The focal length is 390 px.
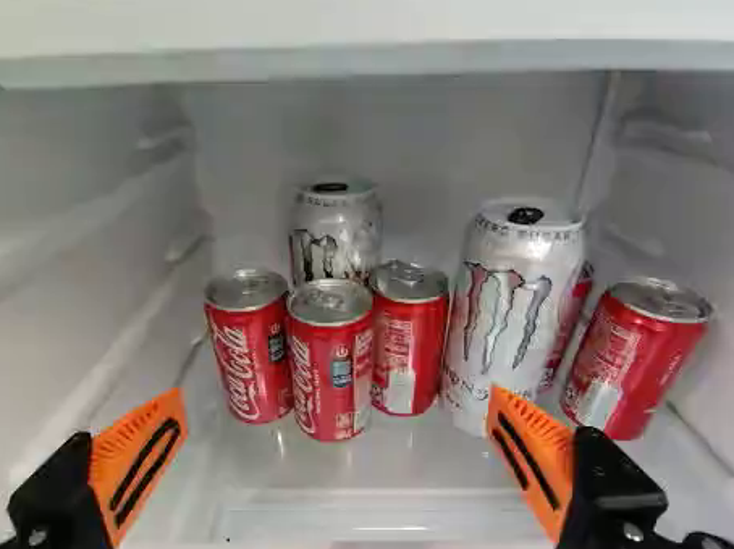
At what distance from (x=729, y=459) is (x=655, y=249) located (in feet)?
0.51

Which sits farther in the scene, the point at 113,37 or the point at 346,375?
the point at 346,375

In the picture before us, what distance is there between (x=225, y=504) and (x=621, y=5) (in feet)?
1.55

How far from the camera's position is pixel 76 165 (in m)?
0.20

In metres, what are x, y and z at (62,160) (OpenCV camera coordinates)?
(-0.152, -0.057, 0.187)

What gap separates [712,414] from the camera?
10.61 inches

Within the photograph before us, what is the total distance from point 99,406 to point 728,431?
0.39m

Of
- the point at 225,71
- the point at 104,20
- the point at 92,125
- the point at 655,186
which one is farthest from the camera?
the point at 655,186

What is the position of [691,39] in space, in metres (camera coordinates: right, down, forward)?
(0.083, -0.060, 0.109)

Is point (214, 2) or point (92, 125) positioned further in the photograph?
point (92, 125)

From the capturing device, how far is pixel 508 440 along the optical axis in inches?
6.22

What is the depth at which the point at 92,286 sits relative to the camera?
0.20m

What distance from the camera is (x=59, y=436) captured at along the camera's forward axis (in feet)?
0.56

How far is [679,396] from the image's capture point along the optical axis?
0.30 metres

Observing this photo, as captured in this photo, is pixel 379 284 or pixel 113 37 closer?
pixel 113 37

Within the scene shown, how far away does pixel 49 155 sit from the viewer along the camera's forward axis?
0.586 ft

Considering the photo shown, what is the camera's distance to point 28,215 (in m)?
0.16

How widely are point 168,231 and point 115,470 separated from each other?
220mm

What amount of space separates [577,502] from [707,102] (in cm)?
30.4

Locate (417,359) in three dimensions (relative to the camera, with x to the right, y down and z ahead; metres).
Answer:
(0.034, 0.058, 0.259)

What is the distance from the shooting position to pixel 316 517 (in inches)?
15.24

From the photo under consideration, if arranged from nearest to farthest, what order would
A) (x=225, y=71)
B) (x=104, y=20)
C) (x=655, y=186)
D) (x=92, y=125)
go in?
(x=104, y=20), (x=225, y=71), (x=92, y=125), (x=655, y=186)

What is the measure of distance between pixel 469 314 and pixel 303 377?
0.11 metres
